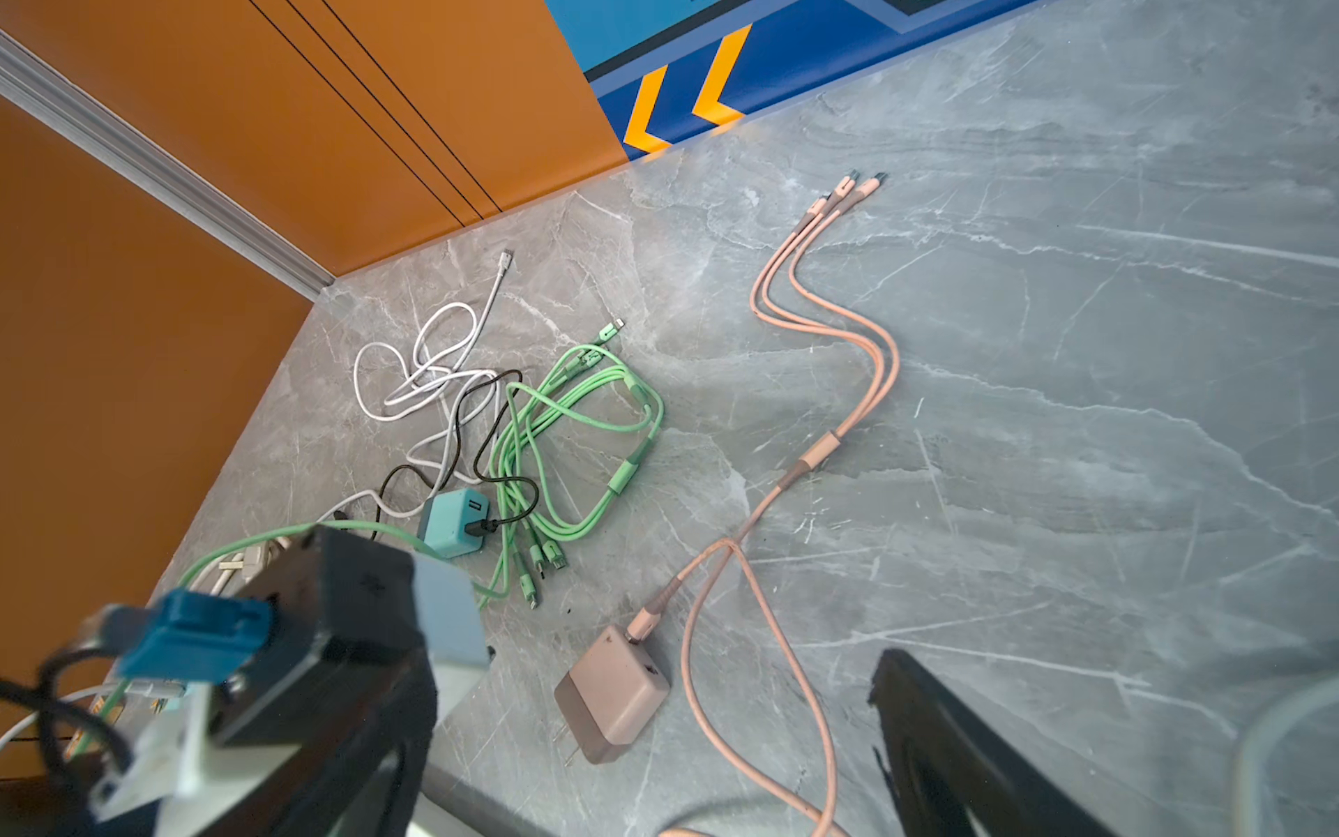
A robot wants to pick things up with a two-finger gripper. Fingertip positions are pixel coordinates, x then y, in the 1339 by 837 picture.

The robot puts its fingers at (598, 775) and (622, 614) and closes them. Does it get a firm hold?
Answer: Yes

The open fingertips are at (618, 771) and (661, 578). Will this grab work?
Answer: No

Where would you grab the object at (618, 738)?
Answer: [[641, 596], [673, 642]]

